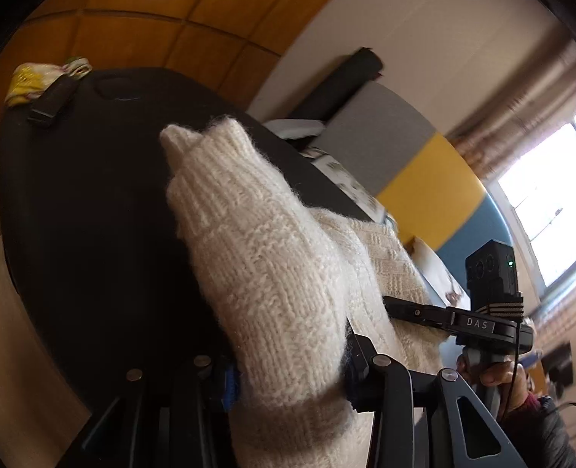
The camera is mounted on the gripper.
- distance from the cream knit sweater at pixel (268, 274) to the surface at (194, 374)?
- 5cm.
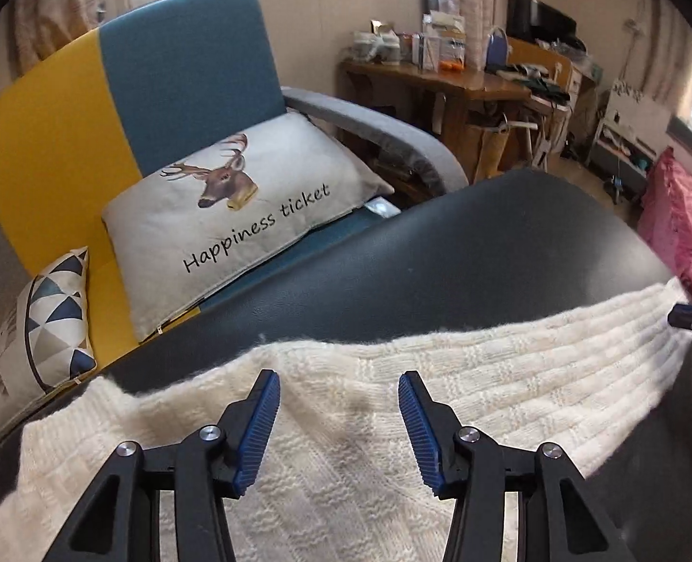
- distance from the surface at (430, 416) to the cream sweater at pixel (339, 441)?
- 7cm.
